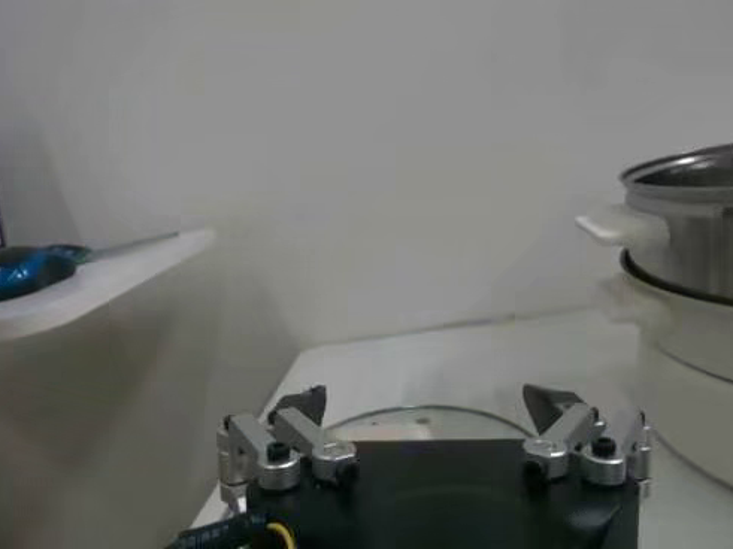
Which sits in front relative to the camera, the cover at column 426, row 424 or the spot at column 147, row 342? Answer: Going with the cover at column 426, row 424.
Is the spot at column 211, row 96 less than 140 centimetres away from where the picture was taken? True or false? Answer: true
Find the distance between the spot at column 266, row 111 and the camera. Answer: Somewhere near 68.2 centimetres.
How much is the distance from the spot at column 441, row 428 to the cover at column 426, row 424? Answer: It comes to 1.8 centimetres.
